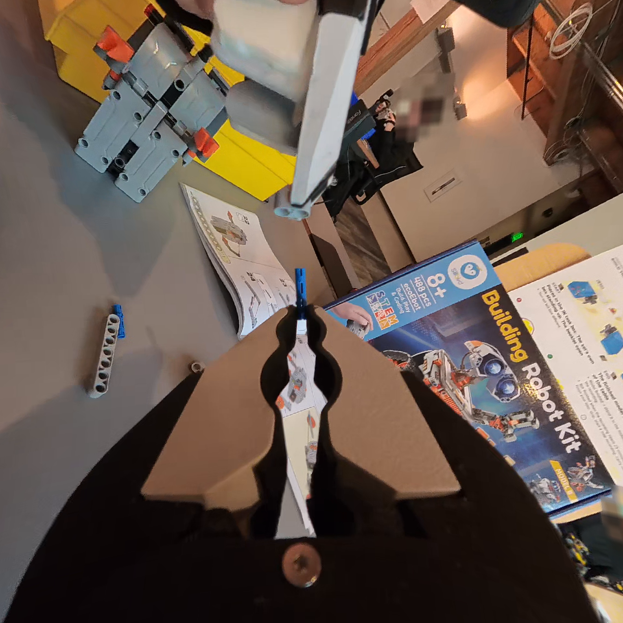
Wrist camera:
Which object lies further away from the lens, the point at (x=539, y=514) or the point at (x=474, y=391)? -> The point at (x=474, y=391).
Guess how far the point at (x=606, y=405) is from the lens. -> 42.2 centimetres.
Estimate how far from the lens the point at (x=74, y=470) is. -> 16.0 centimetres.
